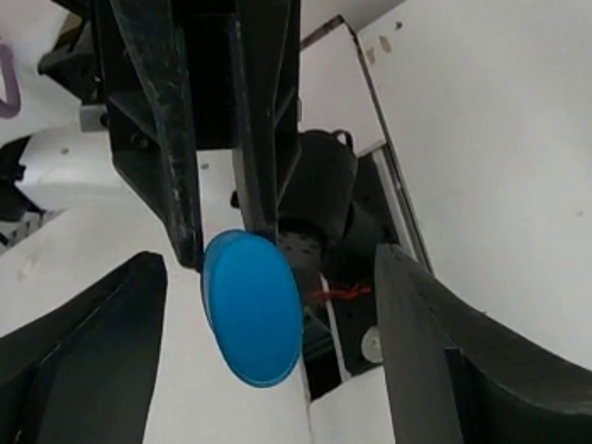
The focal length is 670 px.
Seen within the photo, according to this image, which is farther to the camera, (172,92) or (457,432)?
(172,92)

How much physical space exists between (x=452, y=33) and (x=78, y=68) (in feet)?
1.326

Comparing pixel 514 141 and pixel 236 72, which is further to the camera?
pixel 514 141

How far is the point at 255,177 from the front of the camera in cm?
17.9

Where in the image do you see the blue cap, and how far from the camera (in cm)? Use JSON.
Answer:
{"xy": [251, 307], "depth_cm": 11.8}

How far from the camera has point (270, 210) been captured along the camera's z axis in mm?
178

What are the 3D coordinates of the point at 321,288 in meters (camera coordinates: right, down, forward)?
(0.021, 0.056, 0.574)

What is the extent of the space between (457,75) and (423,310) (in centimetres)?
53.9

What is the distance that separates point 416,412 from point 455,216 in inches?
17.51

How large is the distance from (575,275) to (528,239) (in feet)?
0.148

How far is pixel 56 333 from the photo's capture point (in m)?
0.098

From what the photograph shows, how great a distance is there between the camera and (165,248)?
2.464 feet

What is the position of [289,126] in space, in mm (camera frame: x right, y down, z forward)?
(-2, -34, 233)

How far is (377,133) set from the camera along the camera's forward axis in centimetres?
62.7

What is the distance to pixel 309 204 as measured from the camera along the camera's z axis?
45.9 cm

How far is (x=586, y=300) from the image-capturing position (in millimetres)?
447

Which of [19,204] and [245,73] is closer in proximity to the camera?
[245,73]

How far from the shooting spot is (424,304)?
10.8 centimetres
